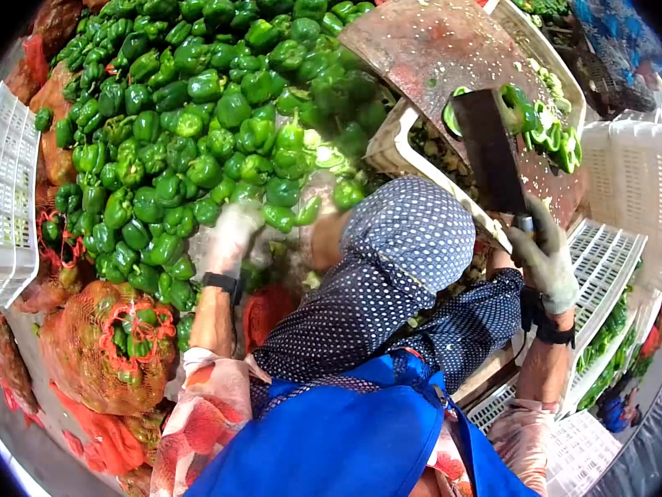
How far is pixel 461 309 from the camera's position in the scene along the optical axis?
0.472 meters

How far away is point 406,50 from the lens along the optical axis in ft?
0.858

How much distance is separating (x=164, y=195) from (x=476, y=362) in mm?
731

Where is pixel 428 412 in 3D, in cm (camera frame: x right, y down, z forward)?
(8.6, 14.6, 18.1)

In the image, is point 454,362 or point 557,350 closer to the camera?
point 557,350

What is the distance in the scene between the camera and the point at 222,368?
26.8 centimetres

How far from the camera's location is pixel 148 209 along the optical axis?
466mm

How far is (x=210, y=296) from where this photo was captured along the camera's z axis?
0.354 meters

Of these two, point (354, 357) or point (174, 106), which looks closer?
point (354, 357)

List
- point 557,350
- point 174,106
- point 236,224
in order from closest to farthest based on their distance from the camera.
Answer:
point 557,350 < point 236,224 < point 174,106

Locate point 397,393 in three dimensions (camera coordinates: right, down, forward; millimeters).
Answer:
(60, 132, 200)

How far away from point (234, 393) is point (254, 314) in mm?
440

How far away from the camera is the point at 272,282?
2.079ft

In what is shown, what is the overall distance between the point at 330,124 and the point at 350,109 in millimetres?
60

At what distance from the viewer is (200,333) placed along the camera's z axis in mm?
323

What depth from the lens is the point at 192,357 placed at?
303mm

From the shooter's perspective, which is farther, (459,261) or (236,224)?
(236,224)

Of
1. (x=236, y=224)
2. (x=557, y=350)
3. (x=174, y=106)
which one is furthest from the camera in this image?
(x=174, y=106)

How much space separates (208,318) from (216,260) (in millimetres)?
92

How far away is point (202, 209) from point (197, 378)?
0.384 meters

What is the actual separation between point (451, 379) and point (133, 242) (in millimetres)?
755

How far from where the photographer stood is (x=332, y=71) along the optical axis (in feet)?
1.542

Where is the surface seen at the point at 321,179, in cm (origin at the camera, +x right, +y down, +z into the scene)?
(-2.2, -15.8, 57.1)
